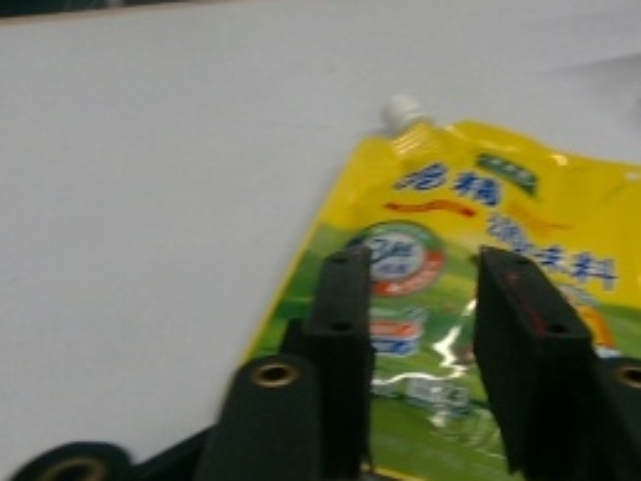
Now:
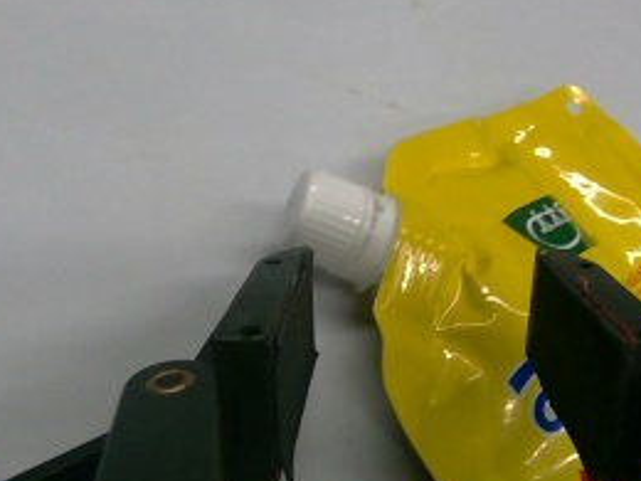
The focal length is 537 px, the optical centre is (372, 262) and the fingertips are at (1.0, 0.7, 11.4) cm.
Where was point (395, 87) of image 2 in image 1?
[326, 118]
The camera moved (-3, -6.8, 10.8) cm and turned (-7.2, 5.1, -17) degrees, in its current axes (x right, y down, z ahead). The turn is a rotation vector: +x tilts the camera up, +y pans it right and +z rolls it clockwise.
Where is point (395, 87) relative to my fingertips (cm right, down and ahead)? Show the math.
Match in image 1: (326, 118)
Lens distortion: small
Corrected for the turn = (326, 118) rotated by (7.2, -5.1, 17) degrees = (332, 27)
Parallax in x = 332 − 395 = -63 px
Pixels from centre = 332 − 372 = -40 px
Depth = (focal length × move right − pixels from centre × move ahead) ÷ parallax = (537 × (-3) − (-40) × 10.8) ÷ (-63) = (-1611 − (-432)) ÷ (-63) = -1179 ÷ (-63) = 18.7 cm
Right of the camera = (x − centre x) × depth ÷ focal length = (395 − 372) × 18.7 ÷ 537 = 0.8 cm
Down from the camera = (y − centre y) × depth ÷ focal length = (87 − 262) × 18.7 ÷ 537 = -6.1 cm
Offset = (right, down, depth) − fingertips = (0.8, -6.1, 18.7) − (1.0, 0.7, 11.4) = (-0.2, -6.8, 7.3) cm
Would closing now pinch that exact spot? no
